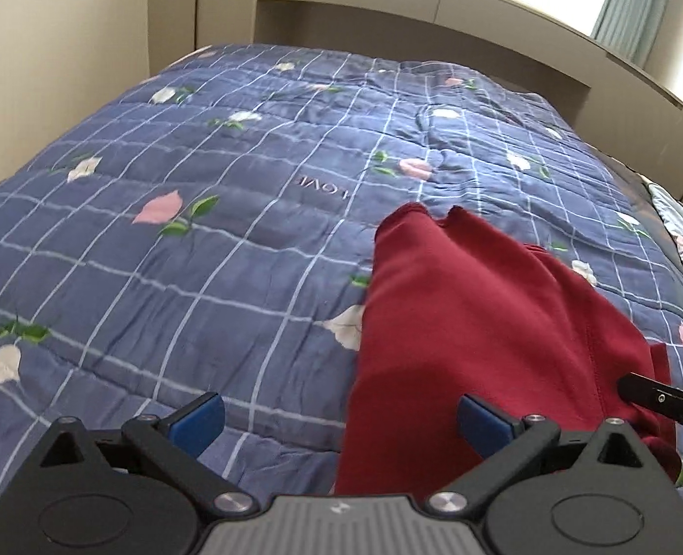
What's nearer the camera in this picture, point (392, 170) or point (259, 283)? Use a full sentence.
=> For point (392, 170) versus point (259, 283), closer to the camera is point (259, 283).
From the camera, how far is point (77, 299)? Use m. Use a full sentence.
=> The distance from the camera to point (77, 299) comes out to 0.233 meters.
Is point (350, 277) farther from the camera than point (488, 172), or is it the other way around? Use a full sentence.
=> Comparing point (350, 277) with point (488, 172), the object at greater depth is point (488, 172).
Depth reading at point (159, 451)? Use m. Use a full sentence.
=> Point (159, 451) appears at a camera distance of 0.072 meters.
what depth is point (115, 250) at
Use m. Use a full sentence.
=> The scene depth at point (115, 250) is 0.275 meters.
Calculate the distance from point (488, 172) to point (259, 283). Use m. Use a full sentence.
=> The distance separating point (488, 172) and point (259, 283) is roughly 0.352 meters.
